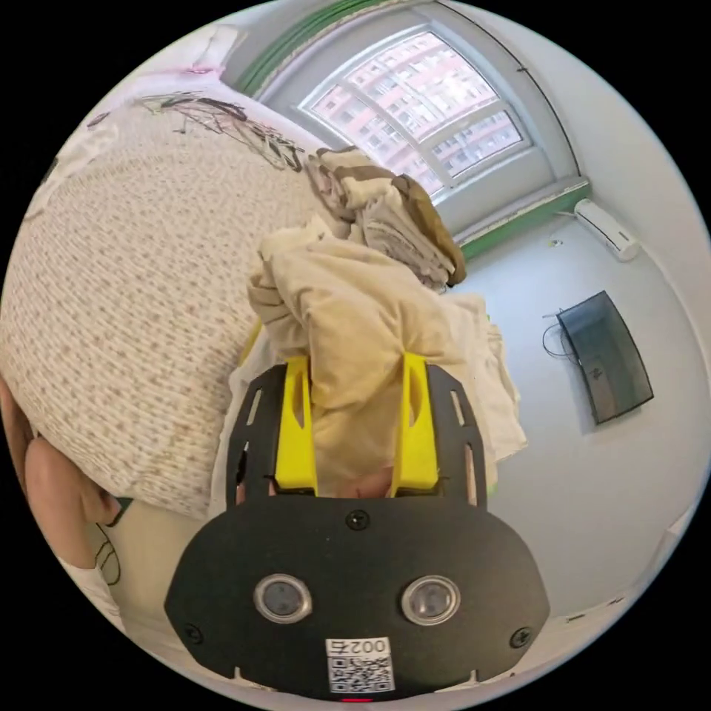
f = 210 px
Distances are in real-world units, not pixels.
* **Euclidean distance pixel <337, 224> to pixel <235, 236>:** 45 centimetres
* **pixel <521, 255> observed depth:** 176 centimetres
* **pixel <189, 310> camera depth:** 27 centimetres
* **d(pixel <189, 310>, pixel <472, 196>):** 294 centimetres
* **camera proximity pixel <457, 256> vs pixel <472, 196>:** Pixel <457, 256>
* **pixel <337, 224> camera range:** 70 centimetres
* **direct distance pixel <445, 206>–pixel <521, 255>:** 108 centimetres
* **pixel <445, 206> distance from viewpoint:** 200 centimetres
